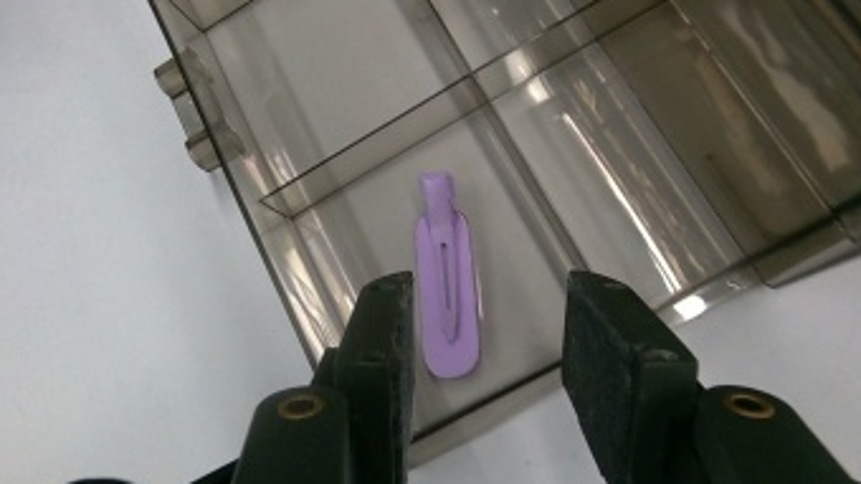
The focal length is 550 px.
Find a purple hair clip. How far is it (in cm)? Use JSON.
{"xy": [452, 295], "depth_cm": 14.3}
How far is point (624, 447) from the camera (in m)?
0.074
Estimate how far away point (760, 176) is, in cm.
13.9
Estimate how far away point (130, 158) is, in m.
0.170
